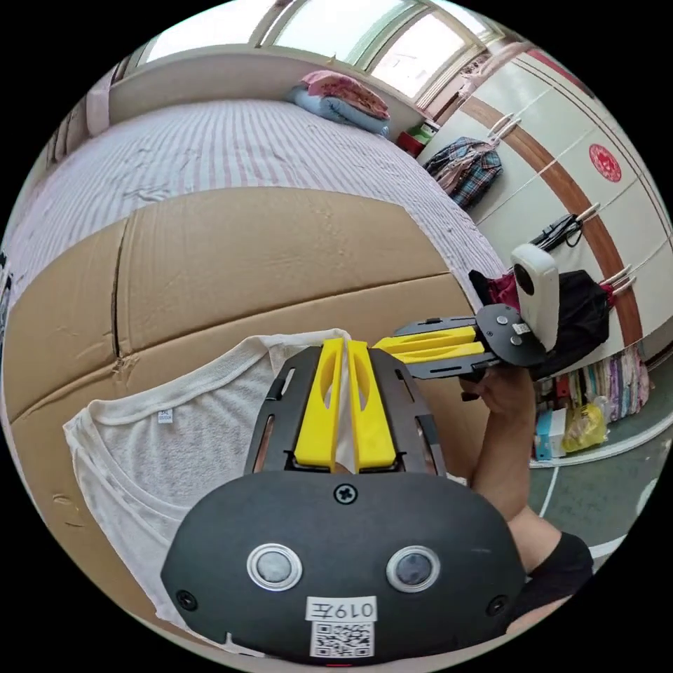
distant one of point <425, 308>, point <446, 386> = point <425, 308>
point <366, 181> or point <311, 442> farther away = point <366, 181>
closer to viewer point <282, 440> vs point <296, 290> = point <282, 440>
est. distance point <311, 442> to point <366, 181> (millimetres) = 846
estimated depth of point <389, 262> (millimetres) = 420
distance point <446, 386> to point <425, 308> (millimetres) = 174
